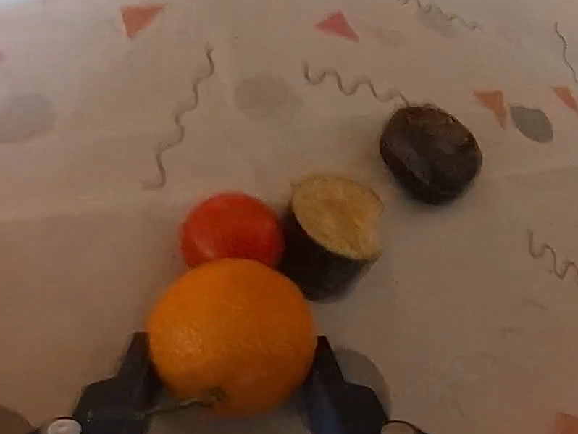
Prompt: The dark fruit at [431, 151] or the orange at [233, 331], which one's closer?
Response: the orange

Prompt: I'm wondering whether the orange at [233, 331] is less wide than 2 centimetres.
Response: no

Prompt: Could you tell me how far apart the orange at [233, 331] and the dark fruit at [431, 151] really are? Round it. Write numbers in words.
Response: eleven centimetres

